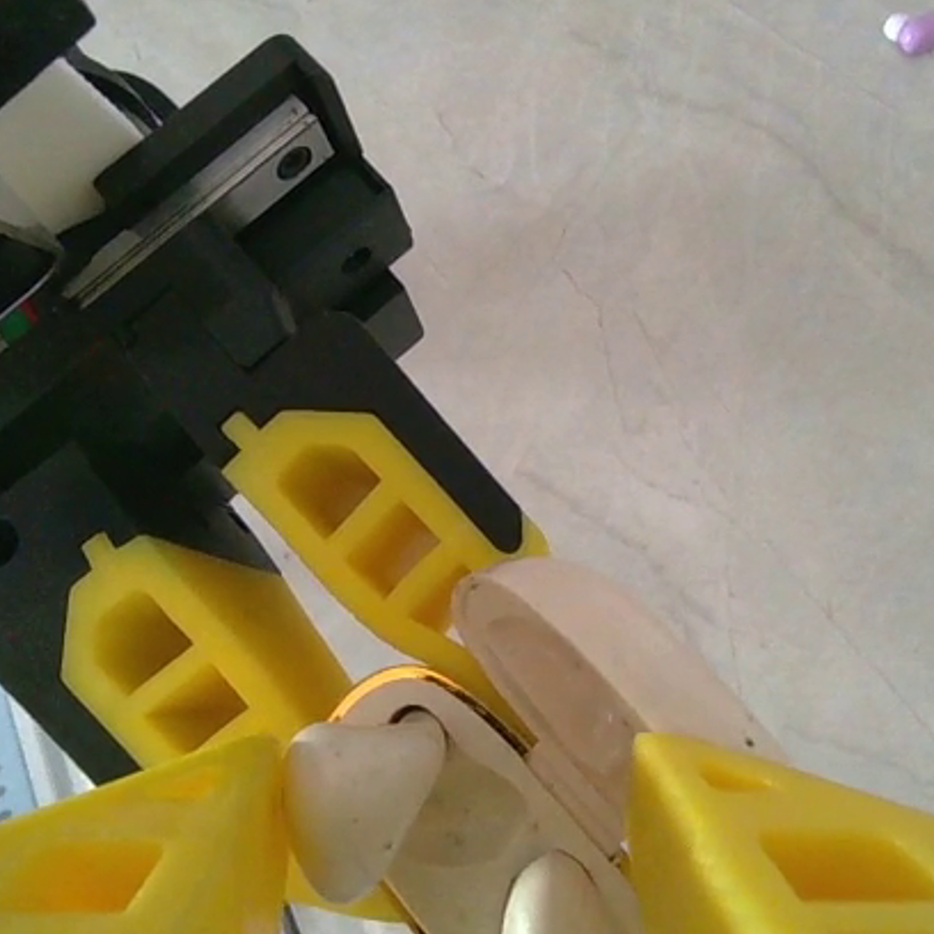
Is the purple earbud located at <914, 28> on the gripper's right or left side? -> right
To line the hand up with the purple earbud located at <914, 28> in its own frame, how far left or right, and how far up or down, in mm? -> right 214, up 62
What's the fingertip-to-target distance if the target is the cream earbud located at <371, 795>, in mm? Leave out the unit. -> 9
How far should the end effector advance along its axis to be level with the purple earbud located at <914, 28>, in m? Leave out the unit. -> 0.388
